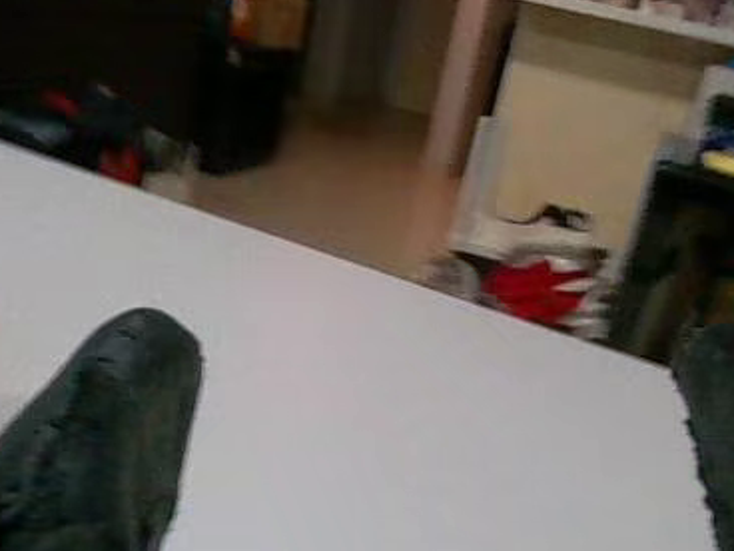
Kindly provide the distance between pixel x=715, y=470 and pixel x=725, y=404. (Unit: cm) 0.9cm
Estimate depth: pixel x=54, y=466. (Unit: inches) 2.6in
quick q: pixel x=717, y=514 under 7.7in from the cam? yes
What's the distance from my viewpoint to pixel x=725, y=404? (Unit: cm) 8.7cm
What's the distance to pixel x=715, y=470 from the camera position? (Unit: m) 0.090m
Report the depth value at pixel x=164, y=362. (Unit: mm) 84mm
